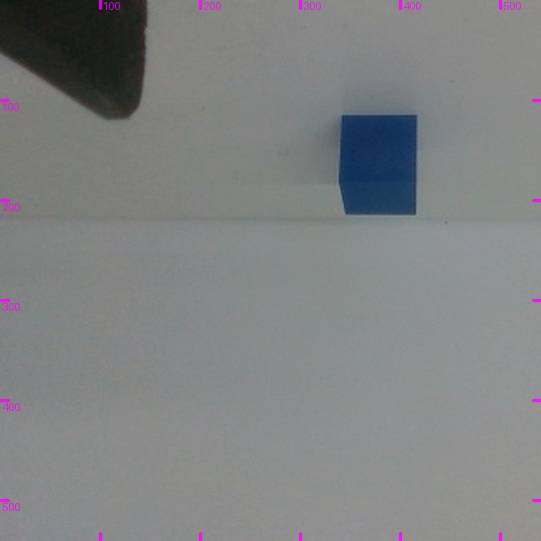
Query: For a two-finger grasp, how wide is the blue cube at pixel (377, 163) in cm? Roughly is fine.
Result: 5 centimetres
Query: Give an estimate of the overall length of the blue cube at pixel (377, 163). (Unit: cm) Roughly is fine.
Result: 7 centimetres
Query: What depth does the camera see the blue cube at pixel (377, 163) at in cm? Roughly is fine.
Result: 48 centimetres
